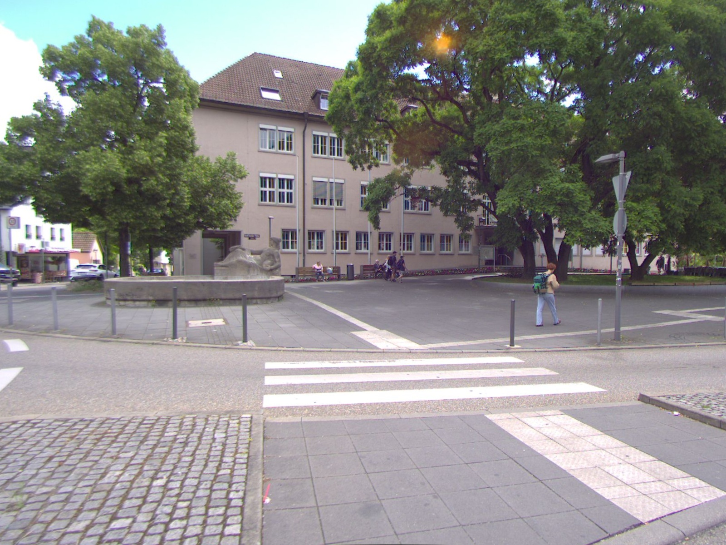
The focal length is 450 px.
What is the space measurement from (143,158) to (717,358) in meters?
20.6

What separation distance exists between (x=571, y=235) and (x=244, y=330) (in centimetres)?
1247

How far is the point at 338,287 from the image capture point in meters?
19.0

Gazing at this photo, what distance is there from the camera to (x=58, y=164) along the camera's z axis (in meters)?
20.4

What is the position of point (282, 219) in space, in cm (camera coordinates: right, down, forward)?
(-574, -366, 3276)

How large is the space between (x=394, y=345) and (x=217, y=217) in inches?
676

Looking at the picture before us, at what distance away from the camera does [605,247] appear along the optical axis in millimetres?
22360

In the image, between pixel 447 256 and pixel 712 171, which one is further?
pixel 447 256

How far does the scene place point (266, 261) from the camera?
58.7ft

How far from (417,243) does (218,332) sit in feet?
93.9

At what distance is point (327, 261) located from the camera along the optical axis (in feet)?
112

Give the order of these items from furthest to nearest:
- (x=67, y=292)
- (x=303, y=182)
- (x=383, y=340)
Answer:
(x=303, y=182) > (x=67, y=292) > (x=383, y=340)

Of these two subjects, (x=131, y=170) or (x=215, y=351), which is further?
(x=131, y=170)

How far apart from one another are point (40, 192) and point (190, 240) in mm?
11115

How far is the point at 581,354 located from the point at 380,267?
73.8 feet

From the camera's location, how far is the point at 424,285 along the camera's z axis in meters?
20.4

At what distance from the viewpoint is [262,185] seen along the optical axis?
106 ft

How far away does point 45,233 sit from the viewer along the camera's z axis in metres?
45.8

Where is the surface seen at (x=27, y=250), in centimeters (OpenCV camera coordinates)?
(-3061, -189, 4331)

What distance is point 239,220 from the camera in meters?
31.7

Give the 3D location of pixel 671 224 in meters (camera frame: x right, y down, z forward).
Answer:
(12.11, -1.83, 16.69)

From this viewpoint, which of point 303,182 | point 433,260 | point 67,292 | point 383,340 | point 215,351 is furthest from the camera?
point 433,260
